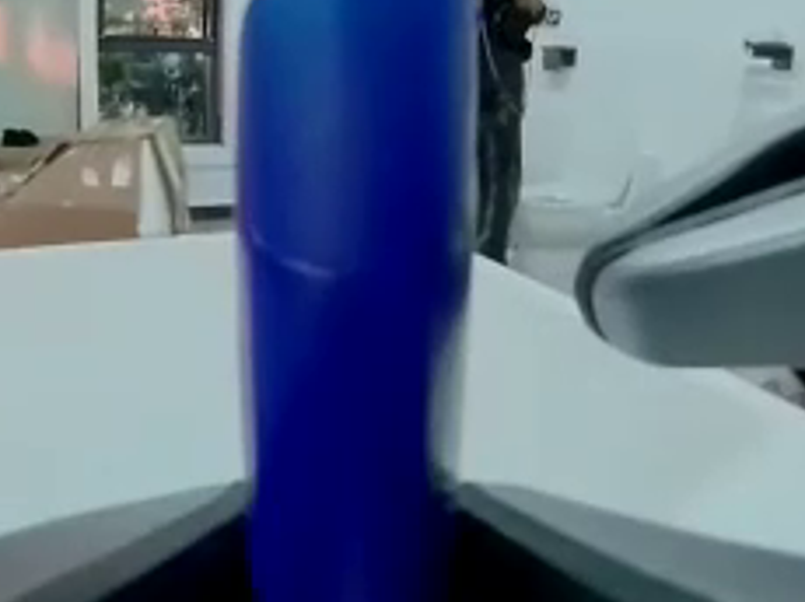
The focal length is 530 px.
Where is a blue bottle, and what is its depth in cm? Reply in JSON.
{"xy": [355, 379], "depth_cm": 8.0}
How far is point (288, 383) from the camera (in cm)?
8.2
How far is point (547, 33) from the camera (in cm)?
279.3
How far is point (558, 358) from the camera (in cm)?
45.8
